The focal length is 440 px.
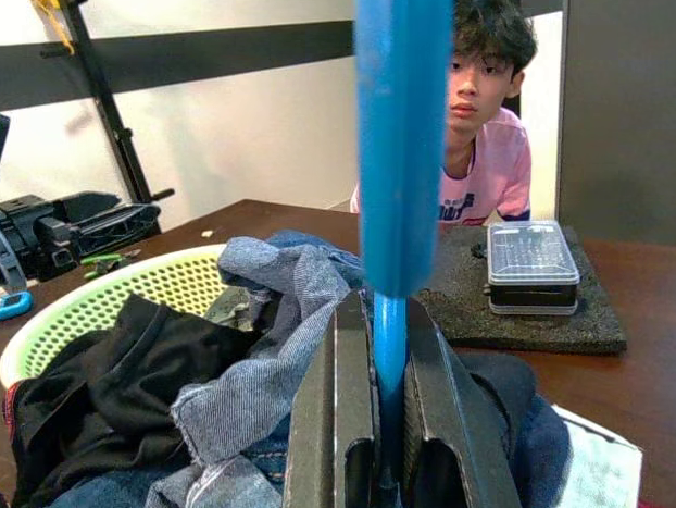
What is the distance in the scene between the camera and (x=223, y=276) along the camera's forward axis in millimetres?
317

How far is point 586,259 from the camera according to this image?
0.567m

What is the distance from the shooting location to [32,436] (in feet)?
0.782

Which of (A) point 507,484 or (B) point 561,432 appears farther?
(B) point 561,432

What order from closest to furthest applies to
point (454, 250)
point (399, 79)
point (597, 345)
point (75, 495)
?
1. point (399, 79)
2. point (75, 495)
3. point (597, 345)
4. point (454, 250)

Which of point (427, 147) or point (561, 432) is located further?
point (561, 432)

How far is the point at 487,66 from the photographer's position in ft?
2.271

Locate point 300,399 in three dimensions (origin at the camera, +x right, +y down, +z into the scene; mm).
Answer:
(-6, 24, 75)

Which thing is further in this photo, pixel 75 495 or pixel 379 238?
pixel 75 495

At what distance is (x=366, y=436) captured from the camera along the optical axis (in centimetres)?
6.6

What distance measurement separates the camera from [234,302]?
1.115ft

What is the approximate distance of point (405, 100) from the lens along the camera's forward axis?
0.060 m

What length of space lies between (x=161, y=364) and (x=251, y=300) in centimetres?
7.2

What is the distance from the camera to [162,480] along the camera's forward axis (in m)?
0.195

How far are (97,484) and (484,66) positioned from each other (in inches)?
28.34

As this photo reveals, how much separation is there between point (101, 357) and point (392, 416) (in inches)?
8.98

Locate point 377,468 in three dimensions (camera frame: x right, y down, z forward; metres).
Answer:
(0.006, 0.034, 0.072)

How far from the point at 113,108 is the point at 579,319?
1.403 meters

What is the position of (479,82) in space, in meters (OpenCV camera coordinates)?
(0.230, -0.279, 0.705)

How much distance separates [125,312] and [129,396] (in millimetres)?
56

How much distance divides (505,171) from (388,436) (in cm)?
91.7

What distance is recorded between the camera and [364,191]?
0.225 feet

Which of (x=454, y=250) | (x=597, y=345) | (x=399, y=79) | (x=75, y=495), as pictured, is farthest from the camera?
(x=454, y=250)
